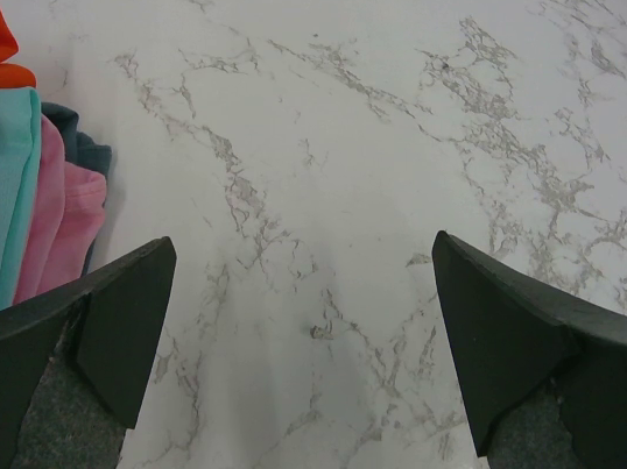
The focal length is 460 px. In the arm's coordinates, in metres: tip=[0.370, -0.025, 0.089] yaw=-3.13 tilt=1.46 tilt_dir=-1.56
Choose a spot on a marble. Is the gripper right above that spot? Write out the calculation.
Marble: at (319, 90)
Going straight down, the gripper lands at: (303, 320)
Error right in the image: about 0.010 m
Error up in the image: about 0.143 m
Image right, in the arm's axes = (cos(yaw), sin(yaw)) = (cos(-3.13), sin(-3.13)) = (-1.000, -0.012)
Image up, in the arm's axes = (-sin(yaw), cos(yaw)) = (0.012, -1.000)
Move = error right * image right + error up * image up = 0.010 * (-1.000, -0.012) + 0.143 * (0.012, -1.000) = (-0.008, -0.143) m
Goal = tip + move = (0.370, -0.025) + (-0.008, -0.143) = (0.362, -0.168) m
Length of the move = sqrt((-0.008)^2 + (-0.143)^2) = 0.143 m
Lined up (within 0.02 m)? 0.143 >= 0.02, so no
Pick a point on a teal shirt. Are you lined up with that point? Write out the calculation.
Teal shirt: at (4, 143)
Going straight down, the gripper lands at: (303, 320)
Error right in the image: about -0.115 m
Error up in the image: about 0.043 m
Image right, in the arm's axes = (cos(yaw), sin(yaw)) = (cos(-3.13), sin(-3.13)) = (-1.000, -0.012)
Image up, in the arm's axes = (-sin(yaw), cos(yaw)) = (0.012, -1.000)
Move = error right * image right + error up * image up = -0.115 * (-1.000, -0.012) + 0.043 * (0.012, -1.000) = (0.116, -0.042) m
Goal = tip + move = (0.370, -0.025) + (0.116, -0.042) = (0.486, -0.067) m
Length of the move = sqrt(0.116^2 + (-0.042)^2) = 0.123 m
Lined up (within 0.02 m)? 0.123 >= 0.02, so no
